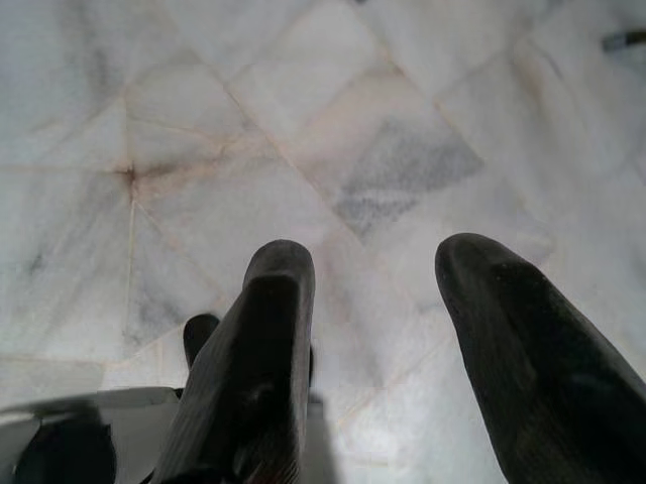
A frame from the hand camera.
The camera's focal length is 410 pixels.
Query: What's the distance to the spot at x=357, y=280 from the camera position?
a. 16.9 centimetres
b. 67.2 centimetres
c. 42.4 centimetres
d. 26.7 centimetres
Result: b. 67.2 centimetres
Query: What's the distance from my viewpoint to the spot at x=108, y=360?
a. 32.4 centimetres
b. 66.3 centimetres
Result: b. 66.3 centimetres
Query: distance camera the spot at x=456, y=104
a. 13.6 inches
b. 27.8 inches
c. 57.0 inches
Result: b. 27.8 inches
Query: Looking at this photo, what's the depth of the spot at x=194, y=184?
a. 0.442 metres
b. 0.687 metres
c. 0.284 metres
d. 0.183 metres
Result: b. 0.687 metres
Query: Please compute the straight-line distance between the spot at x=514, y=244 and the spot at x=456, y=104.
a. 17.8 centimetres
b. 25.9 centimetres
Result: b. 25.9 centimetres
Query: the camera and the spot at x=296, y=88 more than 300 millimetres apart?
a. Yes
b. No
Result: a. Yes
